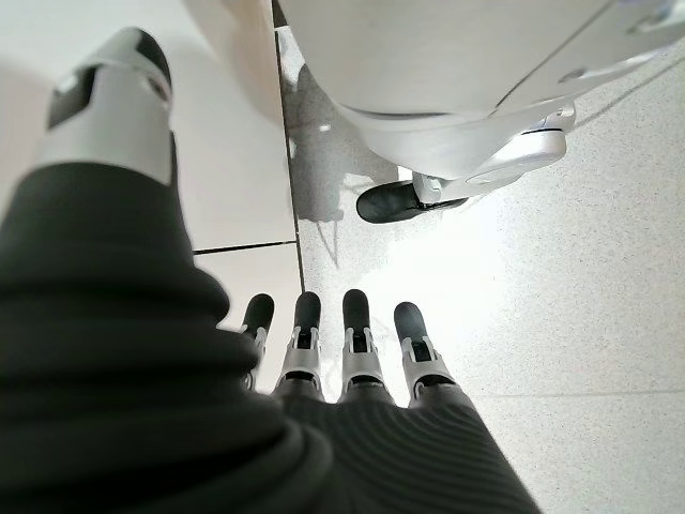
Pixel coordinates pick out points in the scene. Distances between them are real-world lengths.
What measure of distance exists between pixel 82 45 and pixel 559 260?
634 mm

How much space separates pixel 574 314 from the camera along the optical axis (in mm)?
532

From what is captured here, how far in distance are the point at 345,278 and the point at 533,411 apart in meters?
0.34

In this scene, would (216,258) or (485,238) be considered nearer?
(216,258)

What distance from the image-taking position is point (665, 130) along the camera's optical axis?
21.52 inches

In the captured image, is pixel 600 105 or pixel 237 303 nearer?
pixel 237 303

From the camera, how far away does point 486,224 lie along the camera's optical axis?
55.7cm

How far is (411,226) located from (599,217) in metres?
0.29

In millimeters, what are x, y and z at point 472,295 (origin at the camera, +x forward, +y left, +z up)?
(549, -245, -88)

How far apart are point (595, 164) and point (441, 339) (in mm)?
373

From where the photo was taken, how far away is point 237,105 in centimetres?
38.0

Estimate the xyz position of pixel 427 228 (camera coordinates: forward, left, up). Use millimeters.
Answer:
(566, -180, 19)

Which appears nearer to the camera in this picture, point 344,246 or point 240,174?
point 240,174

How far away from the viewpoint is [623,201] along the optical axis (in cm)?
54.6

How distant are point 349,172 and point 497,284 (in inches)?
11.89

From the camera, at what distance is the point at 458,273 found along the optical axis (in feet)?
1.82

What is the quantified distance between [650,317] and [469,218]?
298 millimetres

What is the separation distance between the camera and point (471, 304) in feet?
1.80

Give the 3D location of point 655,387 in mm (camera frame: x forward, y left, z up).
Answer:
(514, -498, -218)

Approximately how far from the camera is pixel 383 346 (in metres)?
0.56

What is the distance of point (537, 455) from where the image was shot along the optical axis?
1.707 ft
